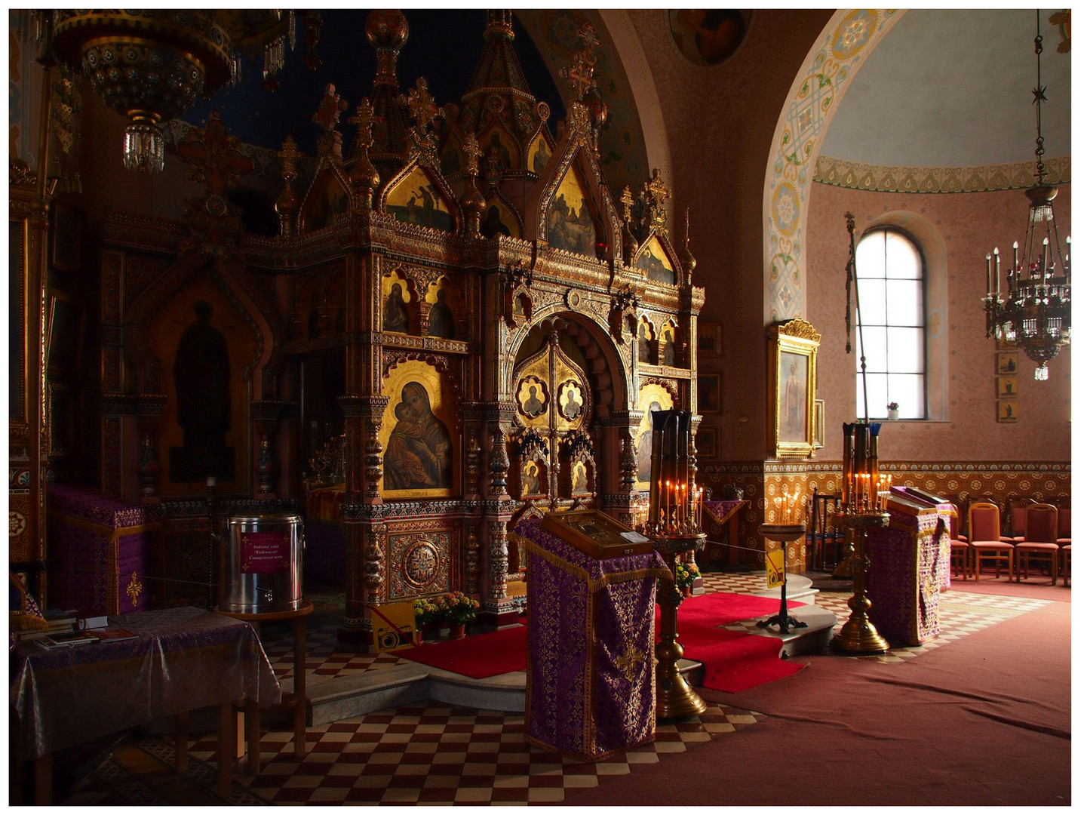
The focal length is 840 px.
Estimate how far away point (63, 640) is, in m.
3.605
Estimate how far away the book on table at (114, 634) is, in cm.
374.4
